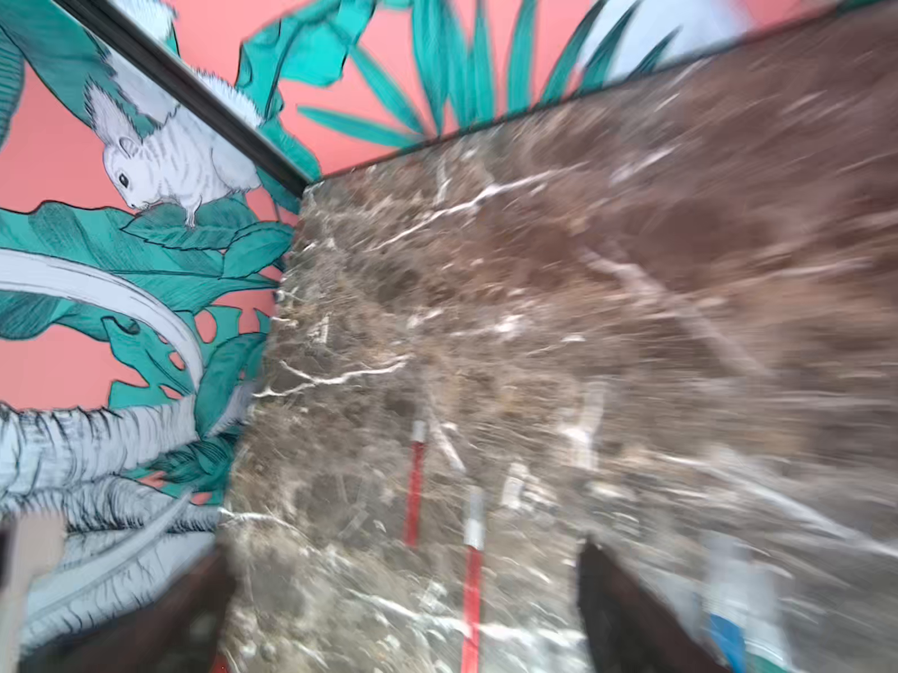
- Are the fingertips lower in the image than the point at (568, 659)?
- no
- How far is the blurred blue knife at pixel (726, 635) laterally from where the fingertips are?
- right by 20.8 cm
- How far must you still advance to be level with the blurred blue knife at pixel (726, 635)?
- about 7.7 cm
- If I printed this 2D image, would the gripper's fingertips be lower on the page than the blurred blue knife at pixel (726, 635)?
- no
